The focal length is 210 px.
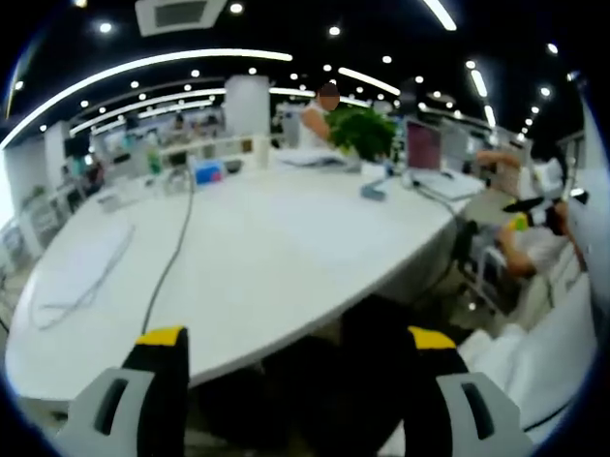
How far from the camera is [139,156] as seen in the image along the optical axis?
852 mm

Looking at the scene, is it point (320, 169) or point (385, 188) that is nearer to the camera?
point (385, 188)

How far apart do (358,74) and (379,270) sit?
5672 millimetres

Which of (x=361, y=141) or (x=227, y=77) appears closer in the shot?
(x=361, y=141)

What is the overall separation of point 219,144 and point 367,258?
10.164ft

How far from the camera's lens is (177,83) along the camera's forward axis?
3599 mm

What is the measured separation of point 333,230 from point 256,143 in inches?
23.09

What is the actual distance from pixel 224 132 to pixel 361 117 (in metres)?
5.045

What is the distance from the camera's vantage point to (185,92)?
402.0 cm

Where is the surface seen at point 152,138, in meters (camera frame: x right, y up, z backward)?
(-0.749, 0.453, -0.747)

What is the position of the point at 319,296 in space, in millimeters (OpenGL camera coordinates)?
(17, -83, -243)

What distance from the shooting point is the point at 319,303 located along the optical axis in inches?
9.17

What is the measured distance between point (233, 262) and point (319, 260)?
0.128m

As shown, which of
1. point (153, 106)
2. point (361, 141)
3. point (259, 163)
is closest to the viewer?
point (361, 141)

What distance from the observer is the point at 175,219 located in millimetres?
423

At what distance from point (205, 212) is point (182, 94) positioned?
5.929 metres

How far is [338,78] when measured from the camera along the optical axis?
15.345 ft

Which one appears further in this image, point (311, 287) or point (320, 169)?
point (320, 169)

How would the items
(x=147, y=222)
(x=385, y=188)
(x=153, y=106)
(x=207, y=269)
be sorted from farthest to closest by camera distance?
(x=153, y=106), (x=385, y=188), (x=147, y=222), (x=207, y=269)

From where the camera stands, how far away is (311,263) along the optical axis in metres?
0.300

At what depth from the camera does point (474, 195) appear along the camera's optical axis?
72.6 centimetres

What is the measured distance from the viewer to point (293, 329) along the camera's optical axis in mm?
200

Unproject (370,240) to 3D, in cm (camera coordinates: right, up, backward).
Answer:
(11.7, -2.1, -36.0)
